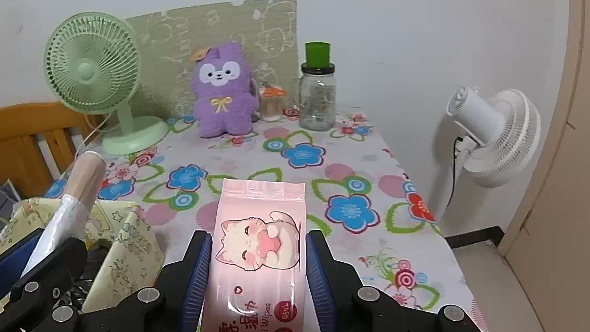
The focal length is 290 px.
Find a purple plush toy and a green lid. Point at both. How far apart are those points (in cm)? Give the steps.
Purple plush toy: at (221, 78), depth ≈ 61.1 cm
Green lid: at (318, 50), depth ≈ 54.1 cm
Gap across the image ≈ 20.4 cm
Depth gap = 61.1 − 54.1 = 7.0 cm
Straight-line distance = √(gap across the image² + depth gap²) = √(20.4² + 7.0²) = 21.6 cm
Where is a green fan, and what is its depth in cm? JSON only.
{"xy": [92, 57], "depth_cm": 45.4}
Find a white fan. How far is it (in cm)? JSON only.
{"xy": [502, 128], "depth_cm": 54.7}
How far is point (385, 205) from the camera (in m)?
0.407
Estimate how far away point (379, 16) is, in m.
0.616
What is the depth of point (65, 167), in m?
0.813
